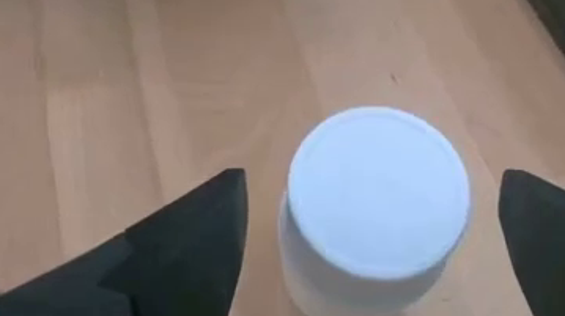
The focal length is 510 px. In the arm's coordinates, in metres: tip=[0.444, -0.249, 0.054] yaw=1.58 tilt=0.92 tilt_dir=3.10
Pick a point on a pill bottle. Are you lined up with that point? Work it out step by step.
Pill bottle: pixel (372, 214)
Going straight down, the gripper lands at: (373, 209)
Offset right in the image: about -0.002 m
Offset up in the image: about -0.006 m
Image right, in the arm's axes = (cos(yaw), sin(yaw)) = (cos(1.58), sin(1.58)) = (-0.009, 1.000)
Image up, in the arm's axes = (-sin(yaw), cos(yaw)) = (-1.000, -0.009)
Move = offset right * image right + offset up * image up = -0.002 * (-0.009, 1.000) + (-0.006) * (-1.000, -0.009) = (0.006, -0.002) m
Goal = tip + move = (0.444, -0.249) + (0.006, -0.002) = (0.450, -0.251) m
Length of the move = sqrt(0.006^2 + (-0.002)^2) = 0.006 m
Lined up (within 0.02 m)? 0.006 < 0.02, so yes
